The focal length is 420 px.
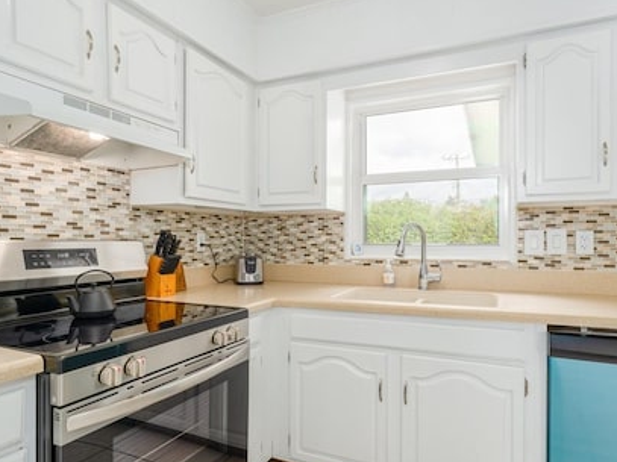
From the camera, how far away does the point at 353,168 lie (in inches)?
105

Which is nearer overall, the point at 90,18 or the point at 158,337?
the point at 158,337

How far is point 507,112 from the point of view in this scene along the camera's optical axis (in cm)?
227

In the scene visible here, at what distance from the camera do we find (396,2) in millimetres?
2135

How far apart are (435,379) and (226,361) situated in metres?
0.84

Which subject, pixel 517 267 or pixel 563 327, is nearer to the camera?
pixel 563 327

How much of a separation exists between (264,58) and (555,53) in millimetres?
1503

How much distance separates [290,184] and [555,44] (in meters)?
1.44

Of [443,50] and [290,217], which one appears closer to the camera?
[443,50]

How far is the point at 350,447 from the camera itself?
1.83 metres

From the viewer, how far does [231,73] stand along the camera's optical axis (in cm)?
233

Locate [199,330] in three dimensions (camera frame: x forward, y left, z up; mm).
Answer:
(1478, 375, -349)

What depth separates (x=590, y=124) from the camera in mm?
1756

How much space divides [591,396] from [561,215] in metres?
0.93

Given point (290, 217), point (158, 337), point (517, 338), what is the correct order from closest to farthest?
point (158, 337) < point (517, 338) < point (290, 217)

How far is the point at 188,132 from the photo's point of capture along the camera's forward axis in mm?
2015

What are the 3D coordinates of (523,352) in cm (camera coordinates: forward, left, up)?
(154, -81, -46)

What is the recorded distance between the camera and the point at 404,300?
2.03 m

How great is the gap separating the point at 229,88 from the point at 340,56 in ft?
2.02

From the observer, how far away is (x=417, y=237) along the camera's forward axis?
8.07ft

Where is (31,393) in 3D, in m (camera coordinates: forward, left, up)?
(1.02, 0.65, -0.38)

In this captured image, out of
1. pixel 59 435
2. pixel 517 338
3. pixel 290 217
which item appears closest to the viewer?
pixel 59 435

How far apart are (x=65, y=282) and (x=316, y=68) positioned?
1.60 meters
